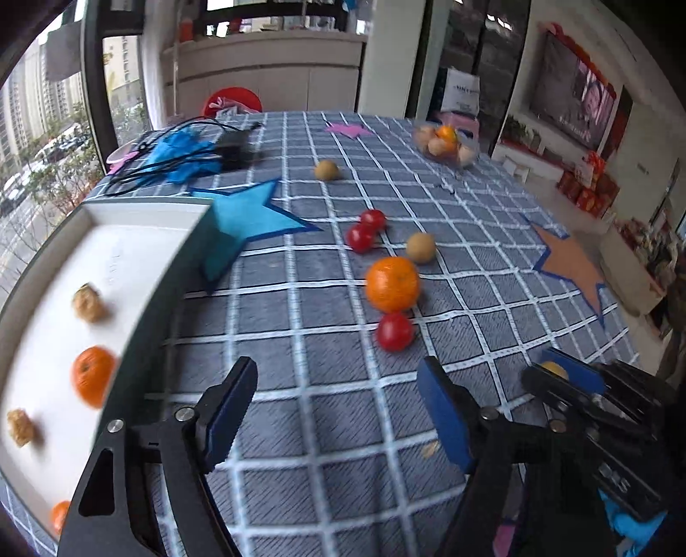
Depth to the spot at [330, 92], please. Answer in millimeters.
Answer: Maybe 1187 mm.
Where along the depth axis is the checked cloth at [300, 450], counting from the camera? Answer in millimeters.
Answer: I'd estimate 119 mm.
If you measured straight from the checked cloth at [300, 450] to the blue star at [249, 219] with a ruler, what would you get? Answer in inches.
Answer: Somewhere around 7.8 in.
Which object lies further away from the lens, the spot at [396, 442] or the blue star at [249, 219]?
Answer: The more distant is the blue star at [249, 219].
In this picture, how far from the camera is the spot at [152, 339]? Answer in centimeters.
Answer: Around 13.1 cm.
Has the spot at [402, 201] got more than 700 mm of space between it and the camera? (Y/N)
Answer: N
